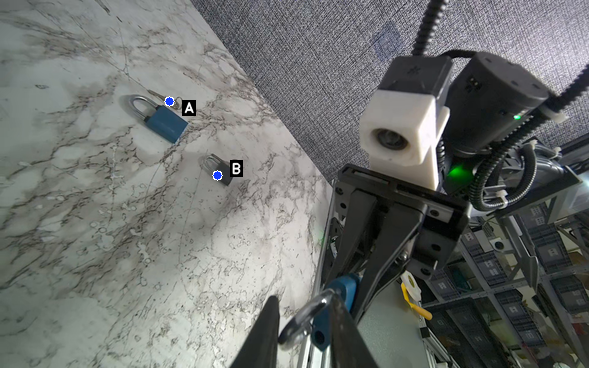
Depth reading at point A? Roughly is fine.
approx. 326 mm
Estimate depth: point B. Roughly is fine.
approx. 326 mm
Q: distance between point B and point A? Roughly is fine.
approx. 135 mm
